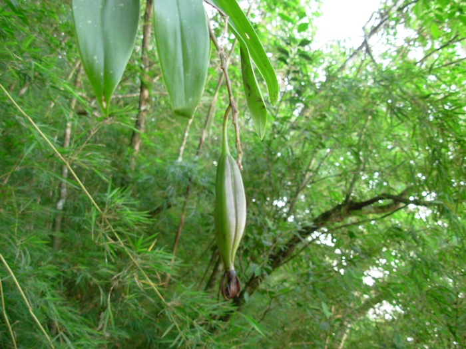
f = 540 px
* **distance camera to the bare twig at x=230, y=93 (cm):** 24.3
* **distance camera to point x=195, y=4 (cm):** 21.9
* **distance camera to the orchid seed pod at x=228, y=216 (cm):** 24.8
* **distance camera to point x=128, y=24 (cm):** 21.2
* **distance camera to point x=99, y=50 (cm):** 20.4
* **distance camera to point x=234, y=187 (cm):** 25.6
